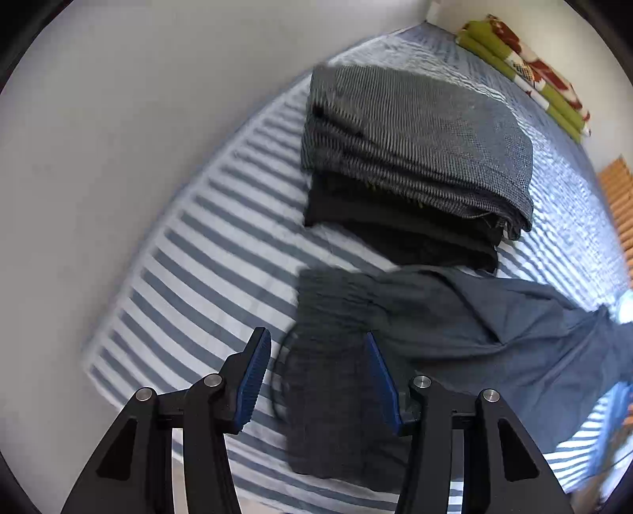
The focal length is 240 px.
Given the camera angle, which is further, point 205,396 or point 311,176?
point 311,176

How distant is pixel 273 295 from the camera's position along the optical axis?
22.0 centimetres

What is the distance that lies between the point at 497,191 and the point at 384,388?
8.53 inches

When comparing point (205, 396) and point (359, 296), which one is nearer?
point (205, 396)

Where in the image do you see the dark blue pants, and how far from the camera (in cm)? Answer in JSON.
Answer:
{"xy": [454, 324], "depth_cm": 21.2}

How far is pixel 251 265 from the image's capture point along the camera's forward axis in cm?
22.8

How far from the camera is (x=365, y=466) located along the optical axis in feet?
0.547

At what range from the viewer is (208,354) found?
19.8 centimetres

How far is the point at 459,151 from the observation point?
194 millimetres

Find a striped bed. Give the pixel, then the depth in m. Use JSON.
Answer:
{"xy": [190, 253], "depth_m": 0.228}

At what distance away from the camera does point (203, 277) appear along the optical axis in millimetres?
221

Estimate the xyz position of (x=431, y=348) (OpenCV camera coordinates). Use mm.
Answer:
(107, 76, 203)

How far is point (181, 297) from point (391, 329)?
20.4 cm

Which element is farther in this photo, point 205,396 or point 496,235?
point 496,235

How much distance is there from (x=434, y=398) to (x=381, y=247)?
0.190 m

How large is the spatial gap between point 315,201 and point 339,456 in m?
0.252

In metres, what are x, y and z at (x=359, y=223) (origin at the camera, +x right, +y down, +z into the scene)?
(0.043, -0.044, 0.241)

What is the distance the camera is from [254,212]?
0.805ft

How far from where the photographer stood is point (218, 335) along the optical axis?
0.670 feet
